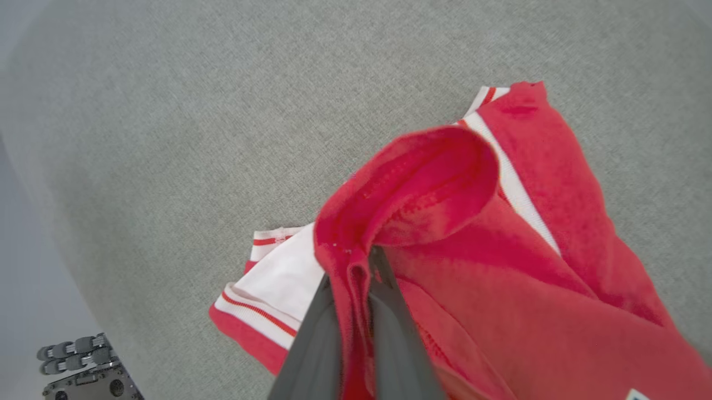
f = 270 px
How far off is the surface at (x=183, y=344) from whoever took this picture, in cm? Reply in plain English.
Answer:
From the lens, the surface at (x=183, y=344) is about 16.2 centimetres away.
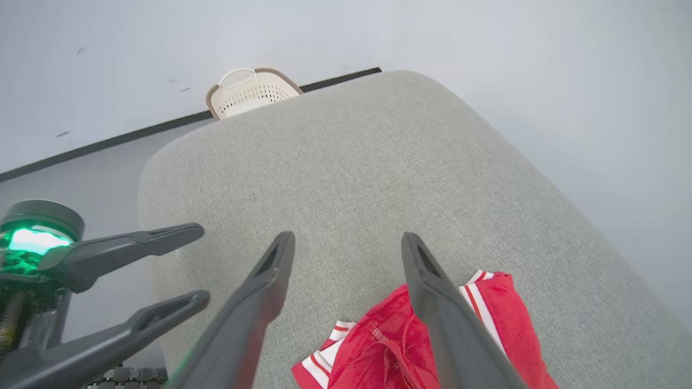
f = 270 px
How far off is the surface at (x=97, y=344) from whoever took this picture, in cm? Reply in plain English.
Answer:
From the lens, the surface at (x=97, y=344) is about 10.4 centimetres away.
